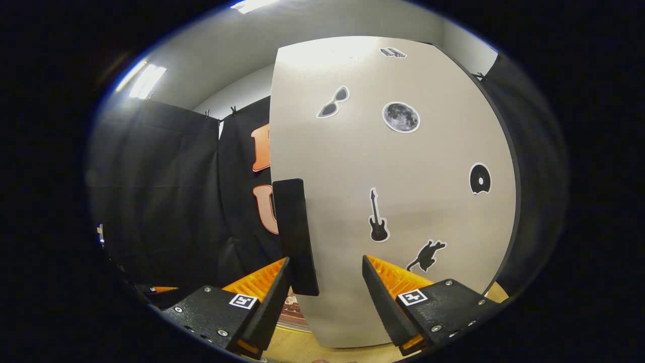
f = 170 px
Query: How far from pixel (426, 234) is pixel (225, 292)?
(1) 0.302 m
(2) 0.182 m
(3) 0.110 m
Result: (2)
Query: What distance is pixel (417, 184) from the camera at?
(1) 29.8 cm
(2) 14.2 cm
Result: (2)
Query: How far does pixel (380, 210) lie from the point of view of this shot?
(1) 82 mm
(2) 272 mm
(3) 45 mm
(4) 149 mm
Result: (4)
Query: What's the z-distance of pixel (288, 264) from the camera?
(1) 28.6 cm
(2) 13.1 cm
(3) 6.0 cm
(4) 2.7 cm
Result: (2)
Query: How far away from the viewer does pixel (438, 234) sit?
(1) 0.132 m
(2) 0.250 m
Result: (1)
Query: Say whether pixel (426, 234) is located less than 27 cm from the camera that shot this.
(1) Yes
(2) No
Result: (1)
